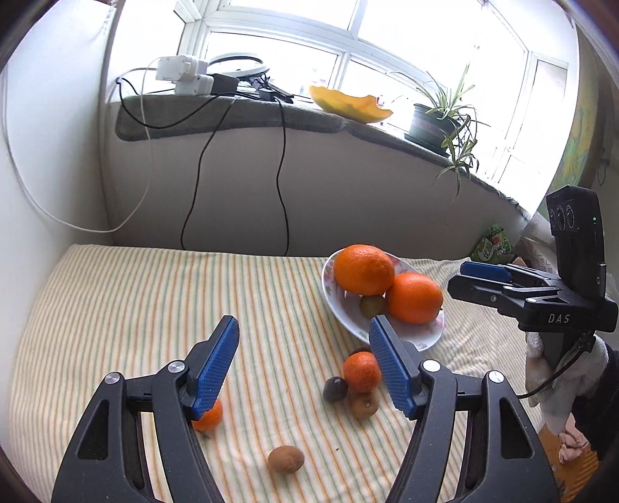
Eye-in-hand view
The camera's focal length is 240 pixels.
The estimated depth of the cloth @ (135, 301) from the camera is 209 millimeters.
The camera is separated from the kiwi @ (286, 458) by 124 millimeters.
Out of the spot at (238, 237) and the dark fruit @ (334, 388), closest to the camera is the dark fruit @ (334, 388).
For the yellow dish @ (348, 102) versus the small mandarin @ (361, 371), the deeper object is the yellow dish.
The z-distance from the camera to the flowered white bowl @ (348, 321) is 245 millimeters.
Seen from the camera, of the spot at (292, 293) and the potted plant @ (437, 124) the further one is the potted plant @ (437, 124).
